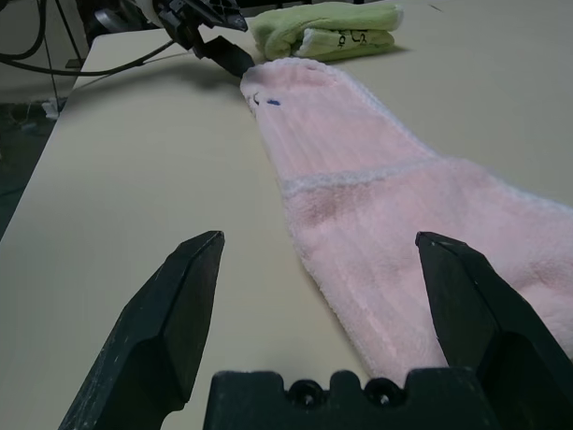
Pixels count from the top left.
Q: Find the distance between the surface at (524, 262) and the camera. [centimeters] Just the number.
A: 18.5
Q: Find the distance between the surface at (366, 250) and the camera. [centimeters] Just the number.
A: 20.2
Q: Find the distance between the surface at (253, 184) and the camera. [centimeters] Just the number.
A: 26.5
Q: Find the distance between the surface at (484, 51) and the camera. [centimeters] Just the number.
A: 49.8
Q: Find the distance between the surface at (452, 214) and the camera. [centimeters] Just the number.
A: 22.0
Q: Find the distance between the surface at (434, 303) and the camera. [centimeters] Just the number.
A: 10.8
